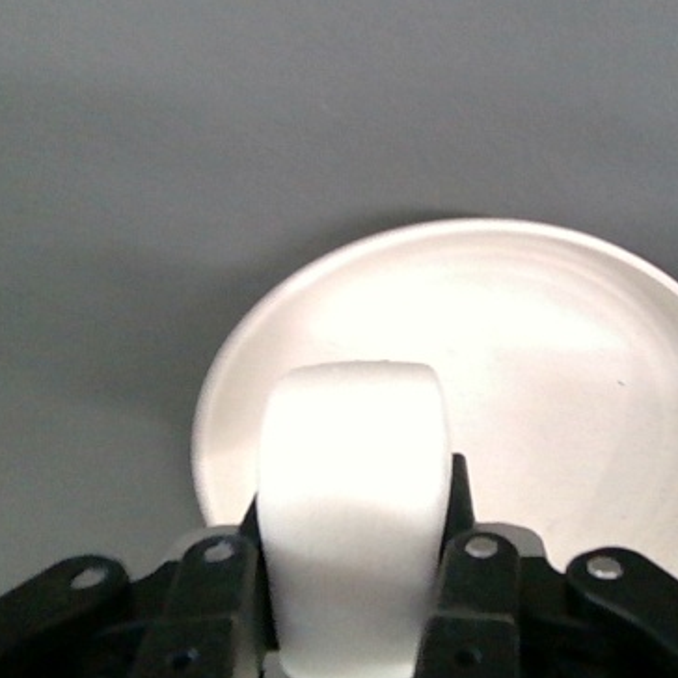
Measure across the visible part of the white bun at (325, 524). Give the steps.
True span ~ 3.3 cm
Edge pixels: (257, 524), (446, 524)
Span in the image = 446 - 257 = 189 px
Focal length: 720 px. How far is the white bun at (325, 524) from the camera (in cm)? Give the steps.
Depth = focal length * true span / span in the image = 720 * 3.3 / 189 = 12.6 cm
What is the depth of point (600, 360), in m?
0.27
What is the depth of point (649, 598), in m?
0.10
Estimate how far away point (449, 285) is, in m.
0.26
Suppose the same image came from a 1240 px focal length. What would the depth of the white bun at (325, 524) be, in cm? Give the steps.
Depth = focal length * true span / span in the image = 1240 * 3.3 / 189 = 21.7 cm
